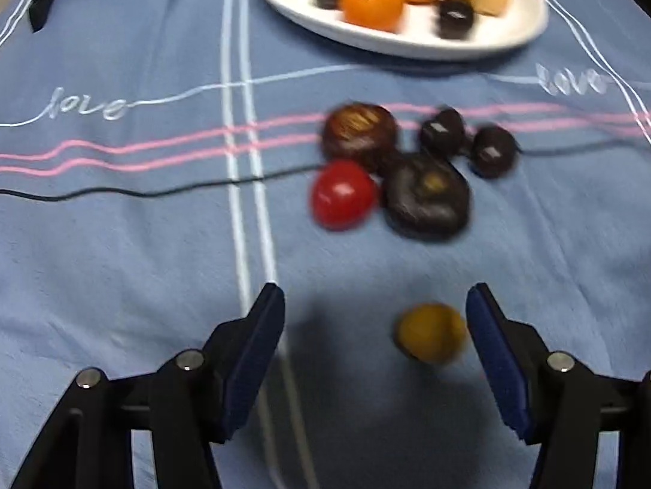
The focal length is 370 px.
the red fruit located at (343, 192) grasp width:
3.2 cm
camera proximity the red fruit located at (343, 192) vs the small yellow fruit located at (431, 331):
The small yellow fruit
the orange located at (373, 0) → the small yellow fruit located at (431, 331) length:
19.9 cm
